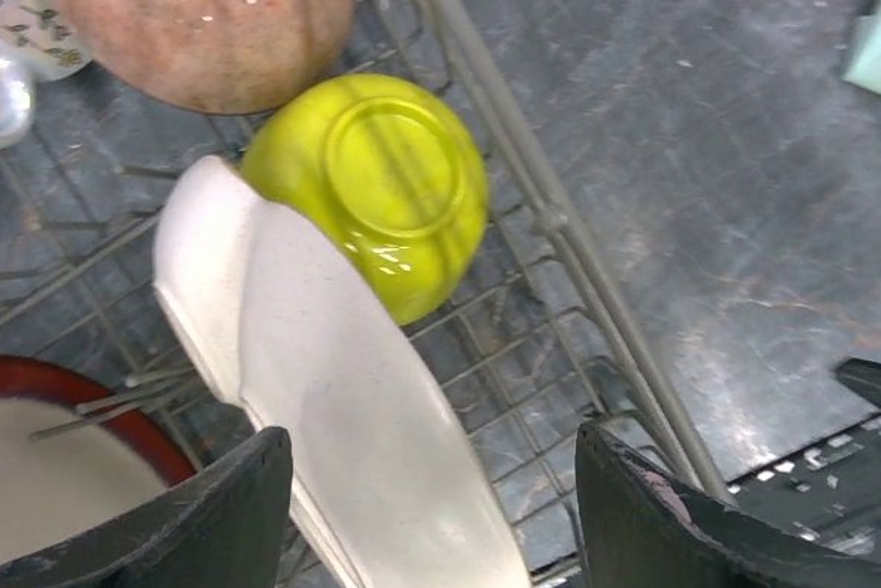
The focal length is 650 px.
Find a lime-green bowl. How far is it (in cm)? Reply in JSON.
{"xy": [365, 156], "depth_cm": 25.3}
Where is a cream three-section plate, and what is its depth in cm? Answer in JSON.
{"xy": [299, 347], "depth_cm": 16.8}
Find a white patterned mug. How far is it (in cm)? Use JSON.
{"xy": [8, 33], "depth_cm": 27.3}
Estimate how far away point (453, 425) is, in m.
0.158
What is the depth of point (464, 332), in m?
0.375
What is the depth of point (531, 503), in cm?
39.1
